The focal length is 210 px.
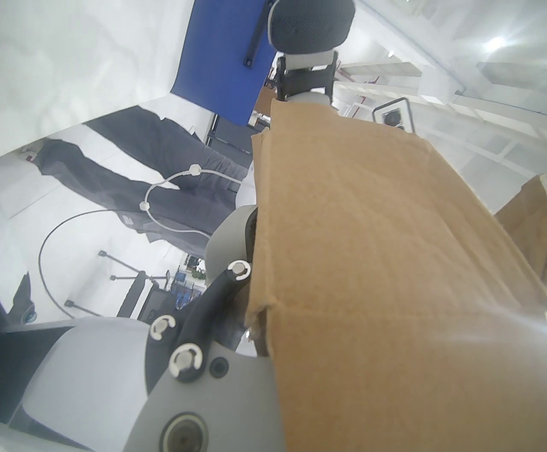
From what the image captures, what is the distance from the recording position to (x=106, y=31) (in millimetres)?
201

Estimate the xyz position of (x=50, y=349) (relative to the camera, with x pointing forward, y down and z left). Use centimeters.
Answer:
(29.1, 19.5, 34.0)

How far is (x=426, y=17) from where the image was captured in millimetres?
4394

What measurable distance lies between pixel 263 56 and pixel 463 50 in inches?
278.93

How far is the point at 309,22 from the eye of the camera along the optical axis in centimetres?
12.7

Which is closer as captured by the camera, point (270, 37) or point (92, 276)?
point (270, 37)

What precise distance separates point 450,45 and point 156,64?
750.7 cm

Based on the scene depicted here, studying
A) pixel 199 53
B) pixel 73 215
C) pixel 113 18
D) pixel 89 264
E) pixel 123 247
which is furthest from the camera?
pixel 123 247

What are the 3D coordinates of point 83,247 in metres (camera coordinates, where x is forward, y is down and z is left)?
(1.548, 0.173, 1.438)

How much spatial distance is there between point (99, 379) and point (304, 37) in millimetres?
461

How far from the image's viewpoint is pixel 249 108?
54.7cm

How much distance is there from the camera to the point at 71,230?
135.0 cm

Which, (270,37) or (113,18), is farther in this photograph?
(113,18)

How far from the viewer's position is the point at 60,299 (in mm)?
1451

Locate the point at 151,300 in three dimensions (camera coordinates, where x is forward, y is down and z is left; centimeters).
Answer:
(245.8, 91.2, 140.5)

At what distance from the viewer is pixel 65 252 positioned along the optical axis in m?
1.355

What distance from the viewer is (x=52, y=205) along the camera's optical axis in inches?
43.10

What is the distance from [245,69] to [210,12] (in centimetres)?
12.5

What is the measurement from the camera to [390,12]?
432.6 cm

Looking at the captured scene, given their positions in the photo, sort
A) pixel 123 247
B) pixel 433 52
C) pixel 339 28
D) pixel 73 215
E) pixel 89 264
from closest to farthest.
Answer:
1. pixel 339 28
2. pixel 73 215
3. pixel 89 264
4. pixel 123 247
5. pixel 433 52

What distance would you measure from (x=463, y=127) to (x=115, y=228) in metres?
7.592

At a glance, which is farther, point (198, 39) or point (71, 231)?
point (71, 231)

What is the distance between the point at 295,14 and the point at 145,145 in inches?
34.43
